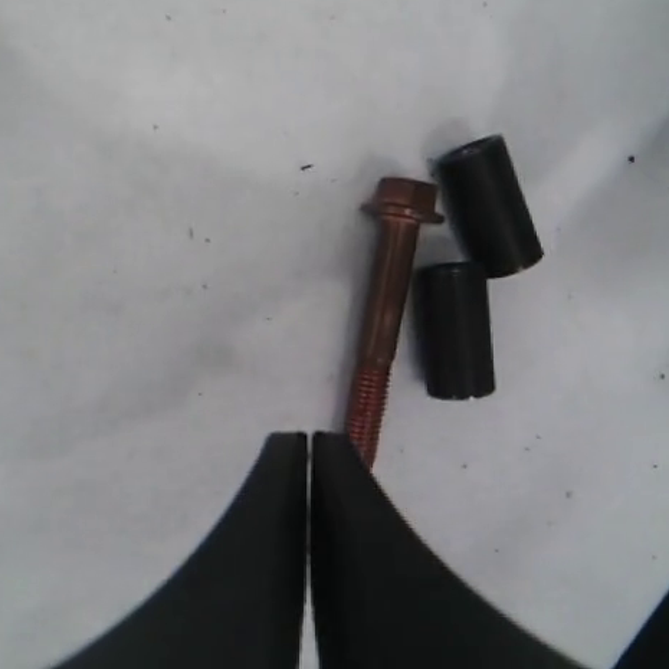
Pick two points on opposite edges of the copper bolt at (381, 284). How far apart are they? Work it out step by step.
Actual size ≈ 6.0 cm
Edge pixels: (345, 413), (411, 181)
Size in the image = √((411 − 345)² + (413 − 181)²) = 241 px
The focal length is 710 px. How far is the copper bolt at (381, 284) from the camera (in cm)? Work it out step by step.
Depth = focal length × actual size / size in the image = 710 × 6.0 / 241 = 17.7 cm
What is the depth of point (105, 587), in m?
0.16
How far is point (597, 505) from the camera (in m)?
0.22
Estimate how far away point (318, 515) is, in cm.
9.6
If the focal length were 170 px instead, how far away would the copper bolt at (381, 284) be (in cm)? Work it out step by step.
Depth = focal length × actual size / size in the image = 170 × 6.0 / 241 = 4.2 cm
